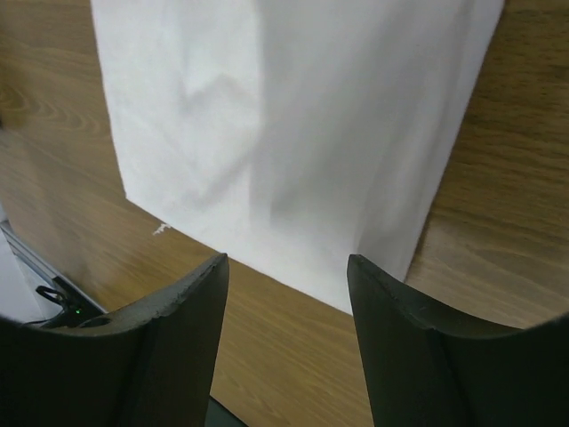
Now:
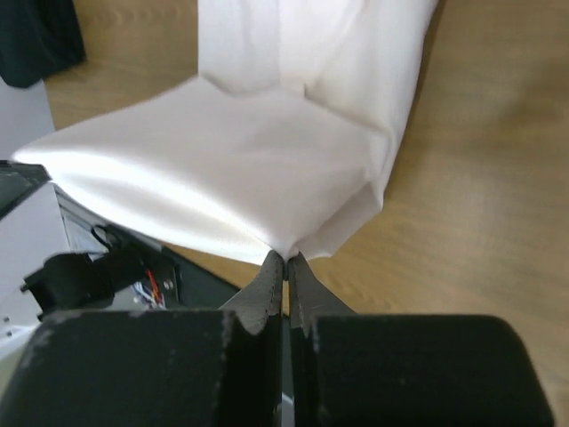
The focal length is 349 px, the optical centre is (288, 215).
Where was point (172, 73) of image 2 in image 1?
[88, 163]
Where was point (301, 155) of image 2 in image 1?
hidden
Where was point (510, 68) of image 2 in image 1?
hidden
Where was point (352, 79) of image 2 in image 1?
[249, 259]
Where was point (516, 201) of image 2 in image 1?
hidden
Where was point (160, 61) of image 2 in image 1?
[75, 147]
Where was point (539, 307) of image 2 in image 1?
out of view
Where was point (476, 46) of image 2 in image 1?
hidden
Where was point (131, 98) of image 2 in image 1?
[54, 167]
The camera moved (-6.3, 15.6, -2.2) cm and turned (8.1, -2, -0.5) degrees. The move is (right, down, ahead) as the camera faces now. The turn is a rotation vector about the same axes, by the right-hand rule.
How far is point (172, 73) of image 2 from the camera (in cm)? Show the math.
Same point in image 1: (88, 163)
Lens distortion: small
Without the rotation = (88, 163) rotated by (-8.1, 2, 0.5) degrees = (106, 212)
Shift in y = 212 − 73 = 139 px
Pixels from centre = 212 − 215 = -3 px
Depth = (focal length × move down − pixels from centre × move ahead) / shift = (349 × 15.6 − (-3) × (-2.2)) / 139 = (5444.4 − 6.6) / 139 = 5437.8 / 139 = 39.1 cm
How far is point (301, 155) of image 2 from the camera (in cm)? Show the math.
Same point in image 1: hidden, so can't triangulate
Depth by eye ≈ 24.2 cm
